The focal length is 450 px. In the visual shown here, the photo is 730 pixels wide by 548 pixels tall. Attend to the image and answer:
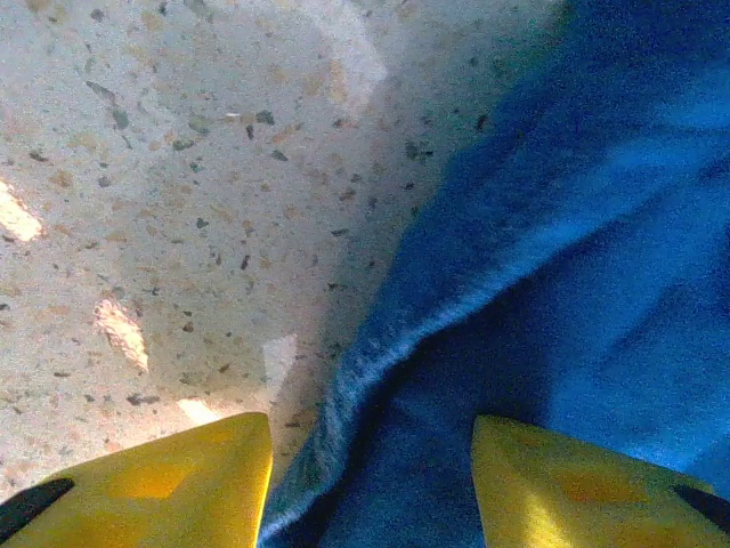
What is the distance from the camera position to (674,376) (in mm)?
112

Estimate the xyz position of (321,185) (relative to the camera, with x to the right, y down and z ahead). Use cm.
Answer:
(-0.9, -1.7, 8.8)

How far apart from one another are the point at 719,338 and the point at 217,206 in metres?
0.12

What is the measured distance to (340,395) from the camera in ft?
0.32

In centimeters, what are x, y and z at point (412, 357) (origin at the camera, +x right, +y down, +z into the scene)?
(1.1, 1.9, 10.1)

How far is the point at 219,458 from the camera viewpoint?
70 mm

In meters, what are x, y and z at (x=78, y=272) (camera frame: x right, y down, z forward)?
(-0.054, 0.000, 0.083)

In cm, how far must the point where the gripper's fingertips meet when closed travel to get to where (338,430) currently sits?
1.0

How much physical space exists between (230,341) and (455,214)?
0.181ft

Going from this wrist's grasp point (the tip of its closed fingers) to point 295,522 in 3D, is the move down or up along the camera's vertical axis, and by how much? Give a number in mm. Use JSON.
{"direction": "down", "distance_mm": 27}

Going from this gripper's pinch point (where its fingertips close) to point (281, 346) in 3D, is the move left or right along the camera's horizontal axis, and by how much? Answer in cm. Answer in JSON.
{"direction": "left", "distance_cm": 2.0}

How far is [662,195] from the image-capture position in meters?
0.10

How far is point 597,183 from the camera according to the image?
8.8 centimetres

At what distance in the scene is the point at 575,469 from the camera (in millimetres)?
69

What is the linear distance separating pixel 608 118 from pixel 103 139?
0.09m

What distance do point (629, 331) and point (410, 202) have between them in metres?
0.06

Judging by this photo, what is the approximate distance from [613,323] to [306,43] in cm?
9.0

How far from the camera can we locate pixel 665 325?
0.356ft

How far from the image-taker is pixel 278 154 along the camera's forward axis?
84 millimetres

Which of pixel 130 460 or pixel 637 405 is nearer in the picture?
pixel 130 460

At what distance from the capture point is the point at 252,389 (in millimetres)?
102

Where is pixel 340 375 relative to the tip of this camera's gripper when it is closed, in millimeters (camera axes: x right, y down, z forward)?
(-7, -12, 6)

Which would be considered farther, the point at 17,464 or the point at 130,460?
the point at 17,464

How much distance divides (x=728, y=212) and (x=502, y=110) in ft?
0.20
